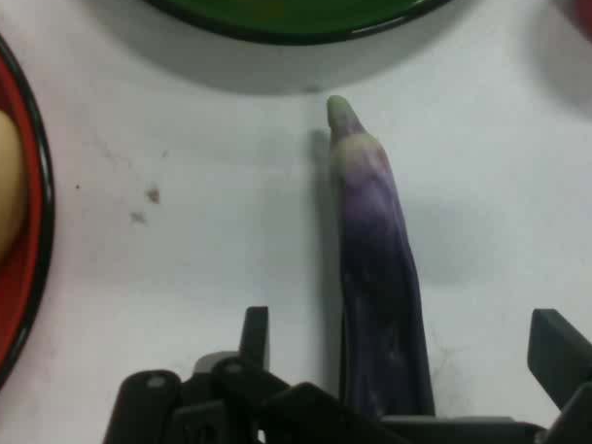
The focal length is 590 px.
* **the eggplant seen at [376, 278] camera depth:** 8.6 inches
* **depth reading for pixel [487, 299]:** 9.9 inches
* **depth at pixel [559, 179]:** 10.0 inches
